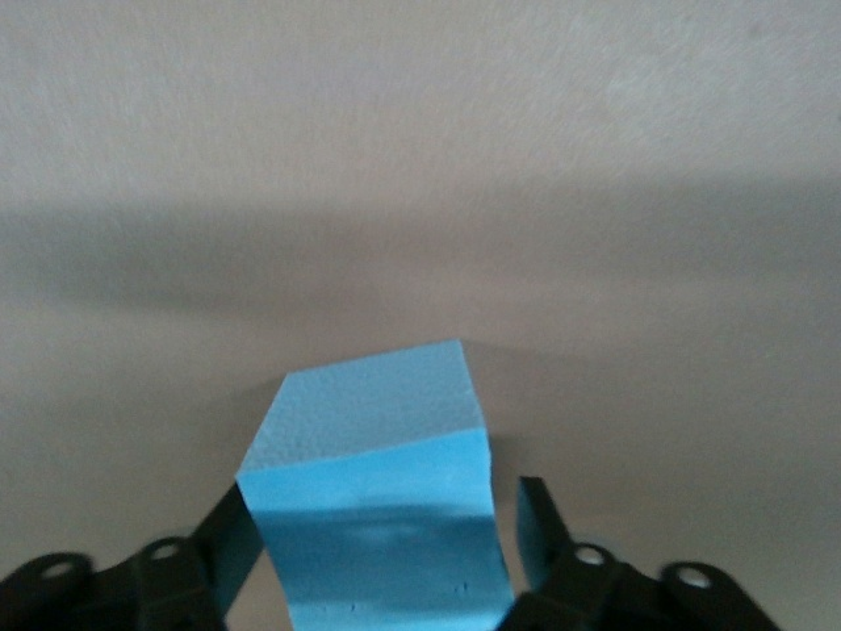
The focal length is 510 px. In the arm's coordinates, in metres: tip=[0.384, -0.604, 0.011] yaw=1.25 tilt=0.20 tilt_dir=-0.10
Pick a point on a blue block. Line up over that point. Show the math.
Blue block: at (363, 479)
Going straight down, the gripper lands at: (392, 513)
Gap right in the image ≈ -0.005 m
Gap up in the image ≈ 0.040 m
Image right, in the arm's axes = (cos(yaw), sin(yaw)) = (cos(1.25), sin(1.25)) = (0.315, 0.949)
Image up, in the arm's axes = (-sin(yaw), cos(yaw)) = (-0.949, 0.315)
Move = gap right * image right + gap up * image up = -0.005 * (0.315, 0.949) + 0.040 * (-0.949, 0.315) = (-0.040, 0.008) m
New position = tip + move = (0.384, -0.604) + (-0.040, 0.008) = (0.344, -0.596) m
Distance to move = sqrt((-0.040)^2 + 0.008^2) = 0.041 m
Lined up before moving (within 0.02 m)? 0.041 >= 0.02, so no
